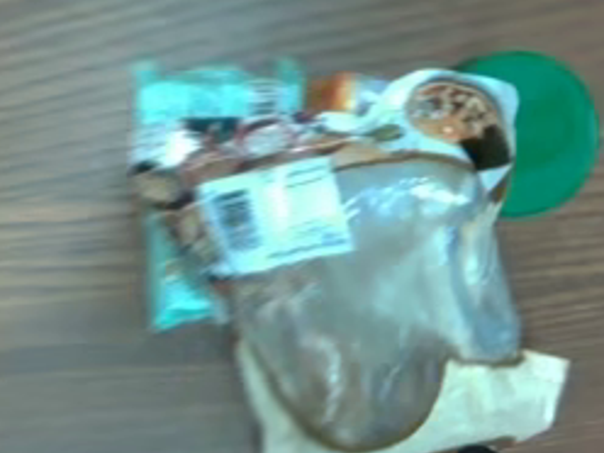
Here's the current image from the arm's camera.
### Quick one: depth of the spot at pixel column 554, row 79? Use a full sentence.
The photo places the spot at pixel column 554, row 79 at a depth of 32.5 cm.

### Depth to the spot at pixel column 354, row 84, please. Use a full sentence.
The estimated depth of the spot at pixel column 354, row 84 from the camera is 31.3 cm.

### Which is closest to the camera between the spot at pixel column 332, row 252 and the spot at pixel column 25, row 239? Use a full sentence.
Of the spot at pixel column 332, row 252 and the spot at pixel column 25, row 239, the one in front from the camera's view is the spot at pixel column 332, row 252.

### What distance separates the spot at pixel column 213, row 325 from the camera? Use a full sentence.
From the viewpoint of this photo, the spot at pixel column 213, row 325 is 39.1 cm away.

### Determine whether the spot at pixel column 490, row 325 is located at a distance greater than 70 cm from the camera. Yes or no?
no

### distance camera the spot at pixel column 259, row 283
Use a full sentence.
Seen from the camera, the spot at pixel column 259, row 283 lies at a depth of 31.2 cm.

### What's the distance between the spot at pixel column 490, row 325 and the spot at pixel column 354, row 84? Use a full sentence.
From the spot at pixel column 490, row 325 to the spot at pixel column 354, row 84 it is 10.3 cm.

